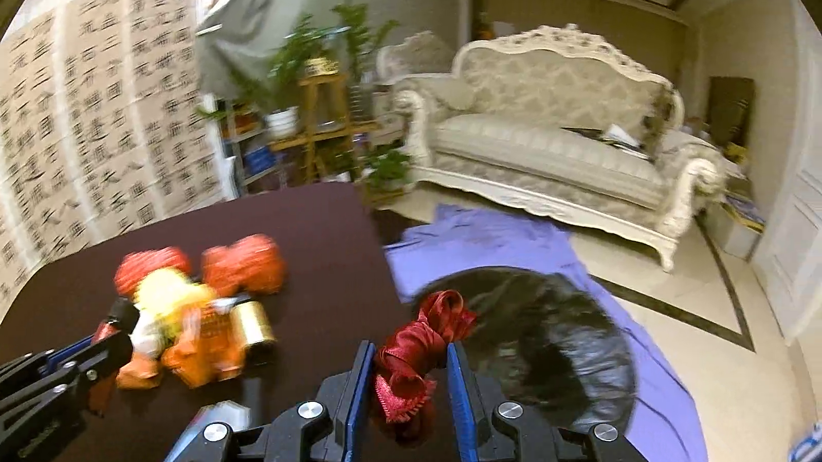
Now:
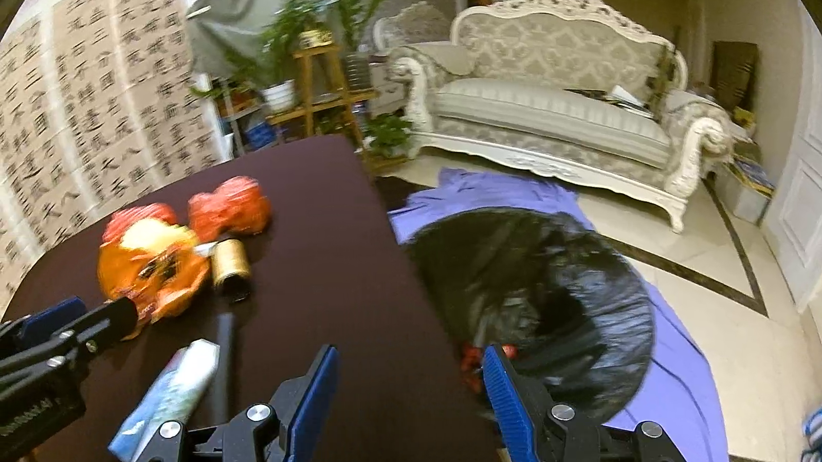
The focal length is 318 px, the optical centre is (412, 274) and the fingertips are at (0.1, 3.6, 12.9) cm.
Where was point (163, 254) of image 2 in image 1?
[184, 312]
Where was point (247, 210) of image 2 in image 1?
[265, 271]
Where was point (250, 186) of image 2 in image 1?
[268, 247]
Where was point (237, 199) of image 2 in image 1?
[255, 260]
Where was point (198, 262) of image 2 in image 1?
[217, 319]
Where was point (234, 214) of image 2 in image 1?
[252, 274]
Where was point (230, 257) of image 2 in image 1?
[254, 322]
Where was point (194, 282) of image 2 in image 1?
[217, 344]
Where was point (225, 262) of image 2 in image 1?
[249, 327]
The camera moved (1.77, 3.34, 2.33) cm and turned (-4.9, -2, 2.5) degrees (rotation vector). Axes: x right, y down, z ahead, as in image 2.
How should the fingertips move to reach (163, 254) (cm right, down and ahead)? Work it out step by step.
Same point in image 1: (184, 312)
Lens distortion: too large to triangulate
Depth ≈ 16.7 cm
Right of the camera ≈ -17.0 cm
Down from the camera ≈ -1.3 cm
From the fingertips = (right, down, depth) − fingertips = (-17.0, -1.3, 16.7) − (0.1, 3.6, 12.9) = (-17.1, -4.9, 3.8) cm
Would closing now pinch that exact spot? no
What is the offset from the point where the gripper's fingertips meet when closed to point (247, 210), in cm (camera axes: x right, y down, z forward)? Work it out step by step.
Same point in image 1: (265, 271)
Lens distortion: too large to triangulate
Depth ≈ 23.0 cm
Right of the camera ≈ -13.5 cm
Down from the camera ≈ -5.2 cm
From the fingertips = (right, down, depth) − fingertips = (-13.5, -5.2, 23.0) − (0.1, 3.6, 12.9) = (-13.6, -8.8, 10.1) cm
Would closing now pinch that exact spot? no
